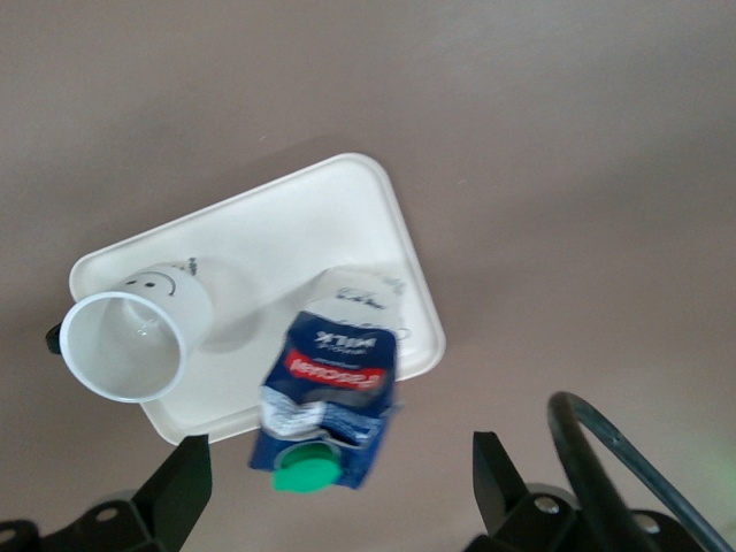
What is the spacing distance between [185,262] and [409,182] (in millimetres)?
216

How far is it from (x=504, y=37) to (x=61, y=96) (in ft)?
1.202

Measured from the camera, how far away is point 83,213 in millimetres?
397

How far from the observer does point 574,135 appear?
37.8 cm

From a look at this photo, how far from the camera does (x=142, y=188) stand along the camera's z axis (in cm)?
39.0

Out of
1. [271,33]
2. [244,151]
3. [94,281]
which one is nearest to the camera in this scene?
[271,33]

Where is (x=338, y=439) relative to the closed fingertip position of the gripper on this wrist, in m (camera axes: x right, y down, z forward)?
(-0.007, 0.029, 0.079)

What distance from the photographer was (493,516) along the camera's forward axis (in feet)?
0.405

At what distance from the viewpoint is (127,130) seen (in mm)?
375

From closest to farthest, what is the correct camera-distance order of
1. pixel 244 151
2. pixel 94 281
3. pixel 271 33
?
pixel 271 33 → pixel 244 151 → pixel 94 281

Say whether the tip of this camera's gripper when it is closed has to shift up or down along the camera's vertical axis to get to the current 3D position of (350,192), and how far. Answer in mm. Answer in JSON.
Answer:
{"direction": "up", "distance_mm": 134}

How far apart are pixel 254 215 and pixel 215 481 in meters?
0.304

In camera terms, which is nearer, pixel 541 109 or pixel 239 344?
pixel 541 109

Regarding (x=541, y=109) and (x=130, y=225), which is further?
(x=130, y=225)

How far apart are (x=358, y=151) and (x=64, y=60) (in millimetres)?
248

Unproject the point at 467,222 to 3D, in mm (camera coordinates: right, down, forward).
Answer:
(87, -50, 402)

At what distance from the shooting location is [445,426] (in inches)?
18.52

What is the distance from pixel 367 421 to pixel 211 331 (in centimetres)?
23.9

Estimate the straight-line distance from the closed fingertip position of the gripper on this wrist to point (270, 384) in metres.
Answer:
0.111

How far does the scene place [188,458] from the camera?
5.16 inches

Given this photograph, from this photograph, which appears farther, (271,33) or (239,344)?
(239,344)

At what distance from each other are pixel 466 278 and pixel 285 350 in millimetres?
195

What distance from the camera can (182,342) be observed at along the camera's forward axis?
33.7 centimetres

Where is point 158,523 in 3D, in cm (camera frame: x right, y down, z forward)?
(-5.4, 6.3, 11.3)

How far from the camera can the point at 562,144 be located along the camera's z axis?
380 millimetres

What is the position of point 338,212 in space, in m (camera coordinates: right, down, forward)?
(-0.028, -0.058, 0.392)

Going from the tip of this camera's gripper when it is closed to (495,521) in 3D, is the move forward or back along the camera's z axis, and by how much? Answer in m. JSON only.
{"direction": "back", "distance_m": 0.043}
